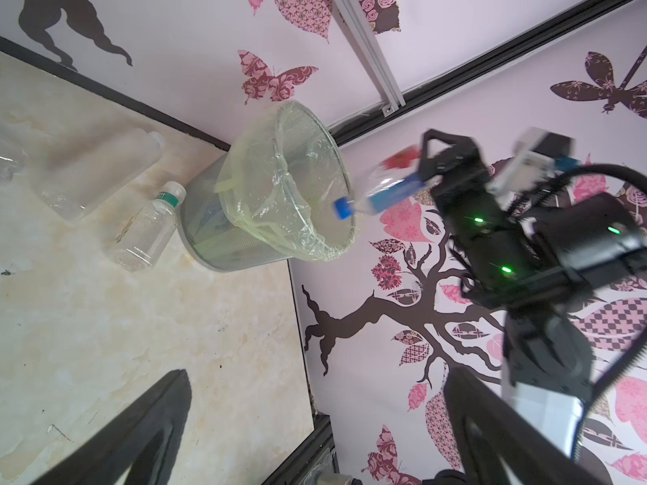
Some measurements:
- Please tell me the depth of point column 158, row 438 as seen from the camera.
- Roughly 82 millimeters
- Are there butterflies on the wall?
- Yes, patterned butterflies.
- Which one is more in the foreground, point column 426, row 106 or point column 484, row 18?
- Point column 484, row 18
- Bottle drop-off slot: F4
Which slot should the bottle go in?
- Slot F4
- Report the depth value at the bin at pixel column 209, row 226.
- Roughly 490 millimeters
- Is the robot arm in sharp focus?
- No, it's somewhat blurry.
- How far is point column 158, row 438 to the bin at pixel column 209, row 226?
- Roughly 446 millimeters
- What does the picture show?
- A black robot arm holds a blue-capped bottle near a lined bin, with more clear bottles on the floor and a wall decorated with trees and butterflies.
